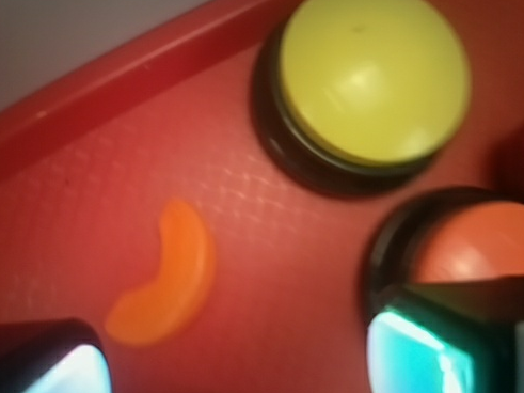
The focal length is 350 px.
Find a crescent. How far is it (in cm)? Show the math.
Pixel: (169, 280)
Opposite edges: (135, 346), (203, 220)
Apparent size = sqrt((203 - 135)**2 + (346 - 220)**2) = 143 px
Actual size ~ 5.6 cm
Distance = focal length * actual size / apparent size = 350 * 5.6 / 143 = 13.7 cm
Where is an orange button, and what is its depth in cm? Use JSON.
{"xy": [491, 244], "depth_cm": 11.8}
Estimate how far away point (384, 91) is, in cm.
11.8
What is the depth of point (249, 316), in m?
0.146
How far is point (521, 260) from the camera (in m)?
0.118
